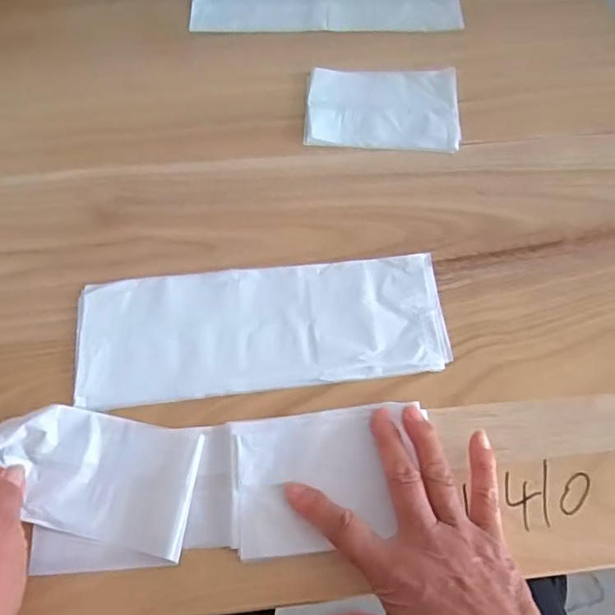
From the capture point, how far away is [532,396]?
37.6 cm

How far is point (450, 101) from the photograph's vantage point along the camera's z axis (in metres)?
0.475

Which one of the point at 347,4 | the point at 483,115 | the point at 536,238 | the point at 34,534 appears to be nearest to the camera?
the point at 34,534

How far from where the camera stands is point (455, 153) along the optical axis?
458mm

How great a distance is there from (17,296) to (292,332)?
20.2 centimetres

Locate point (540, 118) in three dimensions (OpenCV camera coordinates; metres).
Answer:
(0.193, -0.156, 0.464)

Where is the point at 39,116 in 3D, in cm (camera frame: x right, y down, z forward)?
(-22.5, -16.1, 47.2)

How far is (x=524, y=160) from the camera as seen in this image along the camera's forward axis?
0.451 metres

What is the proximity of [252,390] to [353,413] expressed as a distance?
0.230 feet

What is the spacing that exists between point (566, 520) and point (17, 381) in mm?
370

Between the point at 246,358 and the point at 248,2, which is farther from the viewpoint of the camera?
the point at 248,2

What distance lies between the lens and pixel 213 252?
42.8cm

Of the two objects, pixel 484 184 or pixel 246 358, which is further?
pixel 484 184

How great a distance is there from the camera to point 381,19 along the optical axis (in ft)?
1.700

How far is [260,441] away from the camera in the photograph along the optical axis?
36.2 centimetres

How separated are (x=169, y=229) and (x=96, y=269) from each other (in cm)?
6.2

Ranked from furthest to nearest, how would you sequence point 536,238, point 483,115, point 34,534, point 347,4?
point 347,4, point 483,115, point 536,238, point 34,534

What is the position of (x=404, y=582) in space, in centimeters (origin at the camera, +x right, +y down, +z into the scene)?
(5.0, 14.0, 28.6)

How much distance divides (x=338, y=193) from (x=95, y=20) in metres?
0.295

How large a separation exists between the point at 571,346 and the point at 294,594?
24.6cm

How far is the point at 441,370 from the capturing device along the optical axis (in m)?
0.385

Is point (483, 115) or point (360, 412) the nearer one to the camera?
point (360, 412)

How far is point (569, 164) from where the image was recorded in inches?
17.61
